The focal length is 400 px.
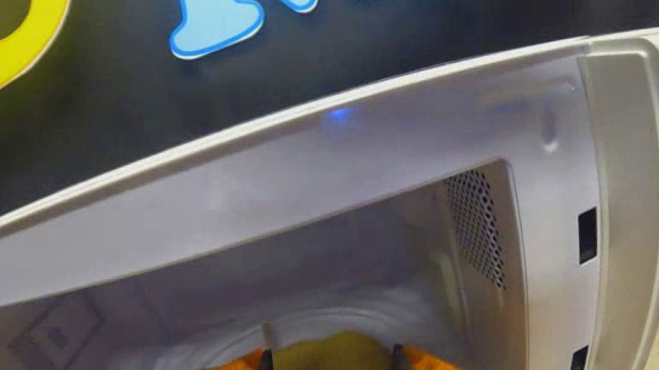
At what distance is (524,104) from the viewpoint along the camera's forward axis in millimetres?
104

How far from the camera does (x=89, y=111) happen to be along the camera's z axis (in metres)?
0.42

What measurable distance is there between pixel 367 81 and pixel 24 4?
1.608 ft

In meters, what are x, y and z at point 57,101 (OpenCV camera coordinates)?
(-0.343, -0.125, 0.409)

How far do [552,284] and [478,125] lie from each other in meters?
0.07

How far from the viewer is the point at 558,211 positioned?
0.12 meters

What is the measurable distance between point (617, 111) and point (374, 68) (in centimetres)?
34.7

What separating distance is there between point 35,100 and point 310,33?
14.41 inches

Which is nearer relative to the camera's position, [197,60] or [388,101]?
[388,101]

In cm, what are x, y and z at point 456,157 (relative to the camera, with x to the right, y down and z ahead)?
(3.6, -0.9, 10.8)

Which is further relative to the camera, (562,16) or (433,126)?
(562,16)

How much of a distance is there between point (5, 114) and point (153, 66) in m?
0.24

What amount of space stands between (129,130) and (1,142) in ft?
0.72

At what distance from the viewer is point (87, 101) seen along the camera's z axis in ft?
1.36

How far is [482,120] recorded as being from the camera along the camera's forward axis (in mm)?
105

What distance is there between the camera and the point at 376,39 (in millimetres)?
412

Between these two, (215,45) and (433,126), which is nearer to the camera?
(433,126)

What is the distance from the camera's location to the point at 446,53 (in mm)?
421

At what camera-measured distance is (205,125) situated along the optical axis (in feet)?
1.41

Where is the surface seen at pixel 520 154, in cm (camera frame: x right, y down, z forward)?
(5.7, -1.1, 10.9)

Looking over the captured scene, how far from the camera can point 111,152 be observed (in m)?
0.43
